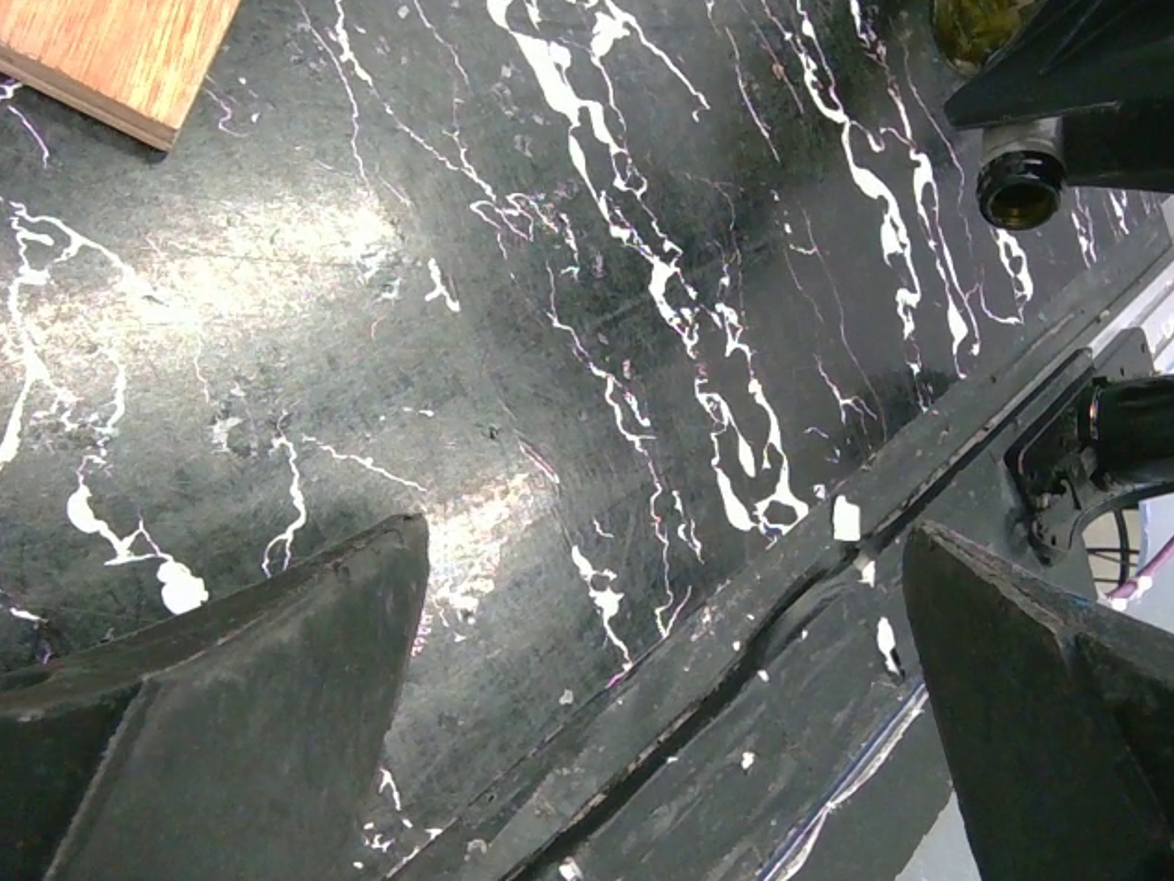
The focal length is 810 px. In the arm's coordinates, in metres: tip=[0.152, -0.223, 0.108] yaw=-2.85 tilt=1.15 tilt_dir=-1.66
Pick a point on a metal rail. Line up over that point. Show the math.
Metal rail: pixel (940, 493)
Where the gripper would land: (442, 542)
Gap right in the image ~ 0.254 m
Gap up in the image ~ 0.025 m
Image right, in the arm's axes = (cos(yaw), sin(yaw)) = (cos(-2.85), sin(-2.85)) = (-0.958, -0.287)
Image up, in the arm's axes = (-sin(yaw), cos(yaw)) = (0.287, -0.958)
Move = gap right * image right + gap up * image up = 0.254 * (-0.958, -0.287) + 0.025 * (0.287, -0.958) = (-0.236, -0.097) m
Target = tip + move = (0.152, -0.223) + (-0.236, -0.097) = (-0.084, -0.320) m
Distance to move = sqrt((-0.236)**2 + (-0.097)**2) = 0.255 m
Lined up before moving (within 0.02 m)? 0.255 >= 0.02, so no
